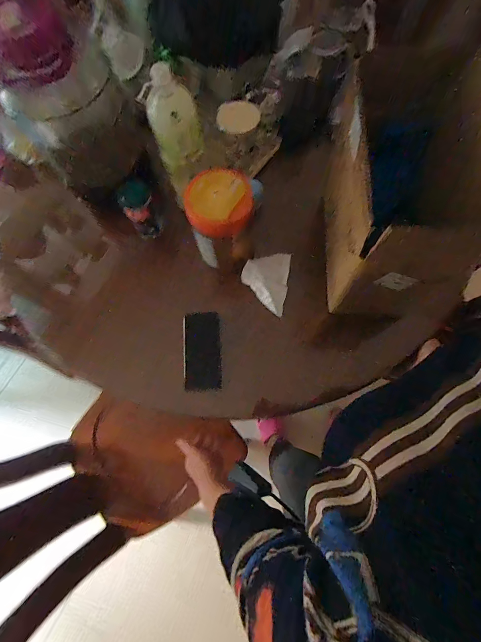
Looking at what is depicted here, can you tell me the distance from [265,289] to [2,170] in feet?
4.75

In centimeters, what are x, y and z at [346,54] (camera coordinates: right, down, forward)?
(26.7, -67.2, 74.9)

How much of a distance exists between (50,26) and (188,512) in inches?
48.33

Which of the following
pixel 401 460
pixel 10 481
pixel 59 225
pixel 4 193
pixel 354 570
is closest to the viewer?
pixel 354 570

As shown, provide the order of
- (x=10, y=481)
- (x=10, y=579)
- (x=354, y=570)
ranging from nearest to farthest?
(x=354, y=570) → (x=10, y=579) → (x=10, y=481)

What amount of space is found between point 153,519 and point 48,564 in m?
0.30

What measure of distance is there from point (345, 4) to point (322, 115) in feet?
0.66

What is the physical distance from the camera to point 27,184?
1.41 metres

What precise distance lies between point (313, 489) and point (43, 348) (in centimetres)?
108.0

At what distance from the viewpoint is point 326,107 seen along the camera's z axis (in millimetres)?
781

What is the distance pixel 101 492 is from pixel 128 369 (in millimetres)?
385

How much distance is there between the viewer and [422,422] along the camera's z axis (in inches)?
8.50

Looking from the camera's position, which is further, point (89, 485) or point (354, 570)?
point (89, 485)

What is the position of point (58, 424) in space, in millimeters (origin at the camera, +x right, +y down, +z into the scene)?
(-1211, 691, 1952)

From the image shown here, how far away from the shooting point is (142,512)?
0.91m

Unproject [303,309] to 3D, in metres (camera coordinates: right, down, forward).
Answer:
(0.177, -0.033, 0.822)

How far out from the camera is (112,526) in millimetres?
846

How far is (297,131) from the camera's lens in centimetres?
83.5

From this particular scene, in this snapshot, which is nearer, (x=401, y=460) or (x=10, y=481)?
(x=401, y=460)

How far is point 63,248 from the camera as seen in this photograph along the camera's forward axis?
1675 mm

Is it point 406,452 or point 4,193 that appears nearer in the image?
point 406,452

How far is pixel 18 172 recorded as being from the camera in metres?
1.36

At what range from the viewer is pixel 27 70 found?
508 mm
